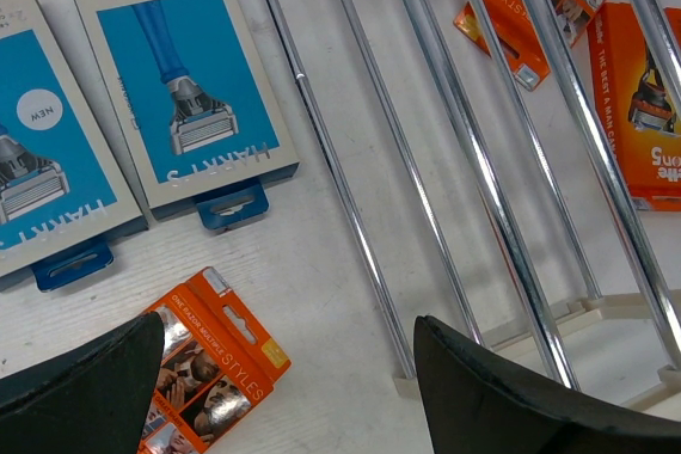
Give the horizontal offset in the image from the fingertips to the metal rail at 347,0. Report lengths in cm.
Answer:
From here, 3.5 centimetres to the right.
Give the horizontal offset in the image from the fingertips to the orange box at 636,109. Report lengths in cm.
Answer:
From here, 29.6 centimetres to the right.
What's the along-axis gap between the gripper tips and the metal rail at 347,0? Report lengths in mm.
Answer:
About 345 millimetres.
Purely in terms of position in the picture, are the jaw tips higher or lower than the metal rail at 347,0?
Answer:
In the picture, the jaw tips appear lower than the metal rail at 347,0.
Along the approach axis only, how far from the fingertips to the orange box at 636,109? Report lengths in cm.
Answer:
About 29.7 centimetres along the axis.
